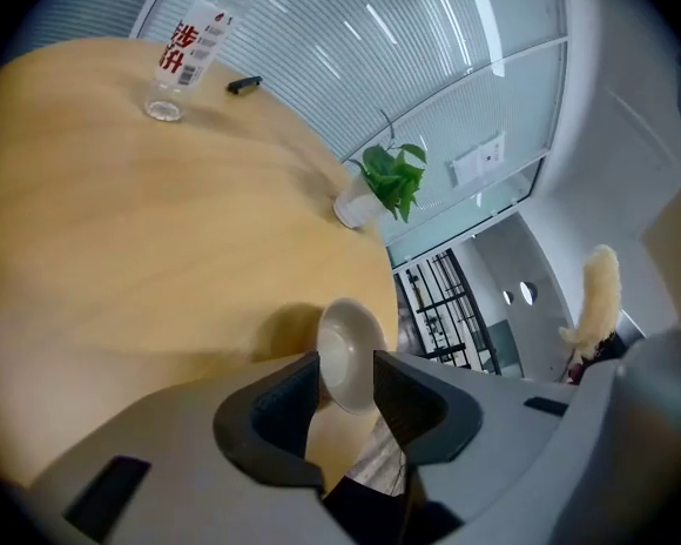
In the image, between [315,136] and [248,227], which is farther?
[315,136]

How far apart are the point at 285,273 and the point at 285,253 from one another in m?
0.029

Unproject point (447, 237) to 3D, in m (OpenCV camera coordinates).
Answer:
(1.186, -0.375, 1.754)

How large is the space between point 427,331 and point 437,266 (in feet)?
2.517

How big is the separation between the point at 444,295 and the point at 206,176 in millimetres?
2139

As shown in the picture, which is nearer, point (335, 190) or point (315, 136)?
point (335, 190)

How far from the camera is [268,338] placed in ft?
0.517

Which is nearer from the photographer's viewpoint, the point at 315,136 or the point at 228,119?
the point at 228,119

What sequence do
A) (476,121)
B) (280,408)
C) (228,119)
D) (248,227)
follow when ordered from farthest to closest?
(476,121), (228,119), (248,227), (280,408)

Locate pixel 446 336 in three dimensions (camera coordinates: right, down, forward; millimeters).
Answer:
(1150, 710, 1712)

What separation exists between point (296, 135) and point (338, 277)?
1.388 feet

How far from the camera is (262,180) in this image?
239 millimetres

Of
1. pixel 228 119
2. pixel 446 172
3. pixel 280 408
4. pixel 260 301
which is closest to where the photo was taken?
pixel 280 408

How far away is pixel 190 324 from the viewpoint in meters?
0.113

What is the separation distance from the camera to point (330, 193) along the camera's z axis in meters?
0.403

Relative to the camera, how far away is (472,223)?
5.234 feet

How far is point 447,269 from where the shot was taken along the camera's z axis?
6.018 feet

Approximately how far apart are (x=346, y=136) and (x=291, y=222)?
2.409 ft

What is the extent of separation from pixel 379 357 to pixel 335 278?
189mm

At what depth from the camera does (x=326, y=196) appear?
0.379 metres

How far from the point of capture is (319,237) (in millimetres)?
291

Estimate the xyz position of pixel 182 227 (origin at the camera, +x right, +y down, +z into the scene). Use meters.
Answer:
(-0.148, -0.040, 0.131)

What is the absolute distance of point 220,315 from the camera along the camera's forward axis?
134 millimetres
